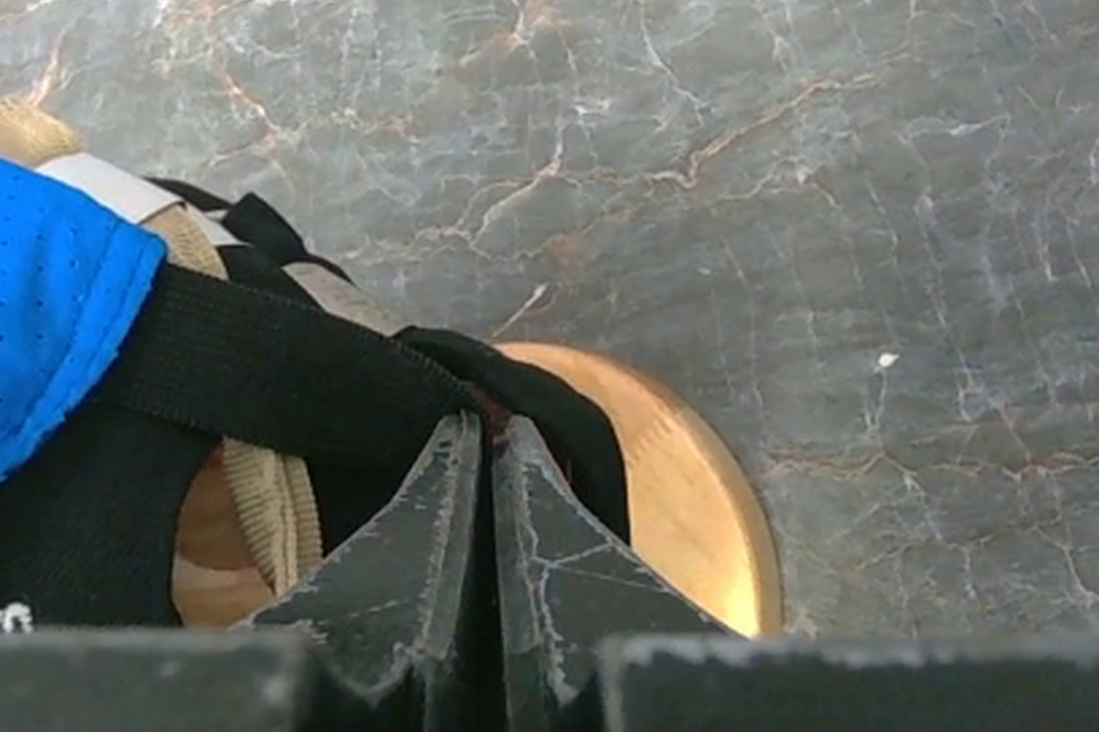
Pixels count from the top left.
[request] The black strap @ (227, 359) — depth (centimeters)? Return JSON.
[reply] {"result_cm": 13.3}
[request] Okay, and how long is the black strap @ (227, 359) (centimeters)? Return JSON.
[reply] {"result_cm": 4.1}
[request] open gripper how much for the black strap @ (227, 359) (centimeters)? Return JSON.
[reply] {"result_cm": 1.9}
